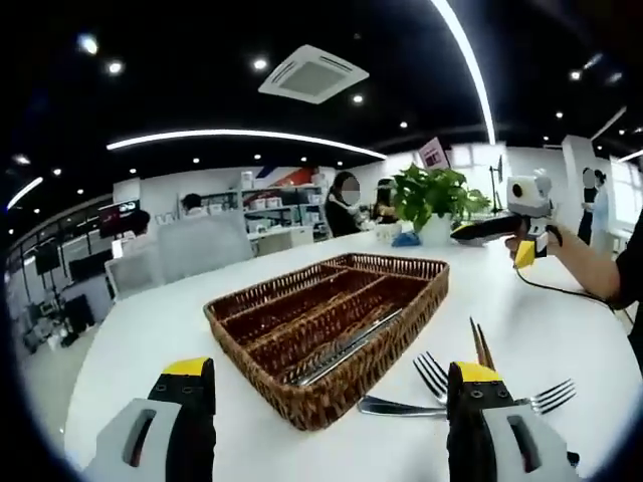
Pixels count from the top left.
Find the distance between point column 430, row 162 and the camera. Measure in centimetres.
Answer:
Approx. 187.1 cm.
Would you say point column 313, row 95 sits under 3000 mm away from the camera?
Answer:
Yep.
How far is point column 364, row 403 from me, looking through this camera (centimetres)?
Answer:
Approx. 15.0 cm.
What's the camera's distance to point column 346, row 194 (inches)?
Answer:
Approx. 64.2 in.
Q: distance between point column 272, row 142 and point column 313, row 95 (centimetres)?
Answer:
Approx. 242.7 cm.
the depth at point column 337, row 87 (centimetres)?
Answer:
Approx. 189.5 cm.
